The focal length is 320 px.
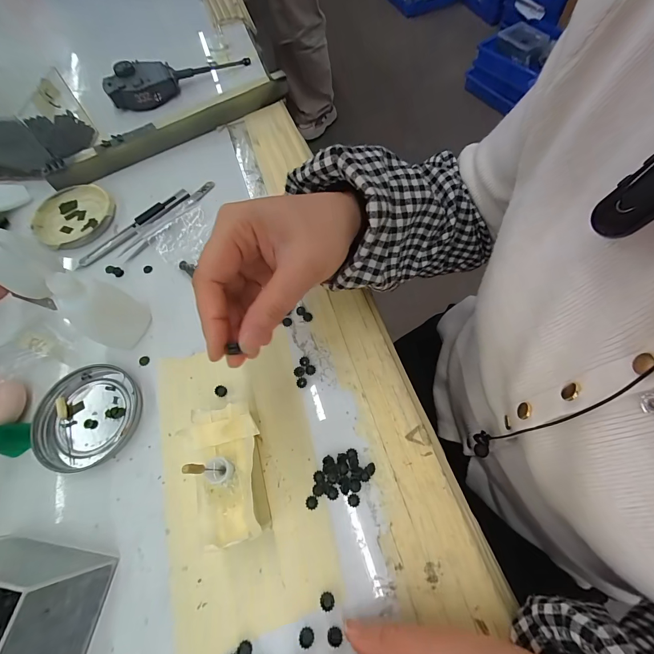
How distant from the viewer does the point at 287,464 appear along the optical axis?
0.23m

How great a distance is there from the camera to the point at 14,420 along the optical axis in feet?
0.83

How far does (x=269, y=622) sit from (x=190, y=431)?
12.7 centimetres

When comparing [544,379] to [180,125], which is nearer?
[544,379]

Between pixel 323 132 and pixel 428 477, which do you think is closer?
pixel 428 477

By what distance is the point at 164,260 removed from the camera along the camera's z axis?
315 mm

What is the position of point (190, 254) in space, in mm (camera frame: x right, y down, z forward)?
(-131, -70, 307)

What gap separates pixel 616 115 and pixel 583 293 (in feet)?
0.29

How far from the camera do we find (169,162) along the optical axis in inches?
14.90

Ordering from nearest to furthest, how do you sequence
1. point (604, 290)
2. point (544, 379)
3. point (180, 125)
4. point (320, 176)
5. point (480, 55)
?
point (604, 290) < point (544, 379) < point (320, 176) < point (180, 125) < point (480, 55)

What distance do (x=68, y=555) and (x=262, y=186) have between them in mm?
350

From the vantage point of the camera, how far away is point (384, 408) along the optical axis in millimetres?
245

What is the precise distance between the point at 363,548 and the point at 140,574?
0.15 meters

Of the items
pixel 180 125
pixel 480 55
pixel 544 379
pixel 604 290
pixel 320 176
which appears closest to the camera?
pixel 604 290

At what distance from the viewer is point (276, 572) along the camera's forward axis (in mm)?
207

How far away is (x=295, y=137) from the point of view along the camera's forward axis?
0.38 m

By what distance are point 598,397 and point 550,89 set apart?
0.17 metres

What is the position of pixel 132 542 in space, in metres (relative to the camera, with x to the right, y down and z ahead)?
(-0.133, 0.147, 0.218)

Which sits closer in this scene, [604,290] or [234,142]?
[604,290]

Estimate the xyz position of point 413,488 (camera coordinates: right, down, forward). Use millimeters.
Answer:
(60, 112, 222)

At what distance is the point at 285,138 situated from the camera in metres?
0.38

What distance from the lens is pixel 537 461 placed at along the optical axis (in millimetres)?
208

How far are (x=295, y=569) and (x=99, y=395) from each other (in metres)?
0.20
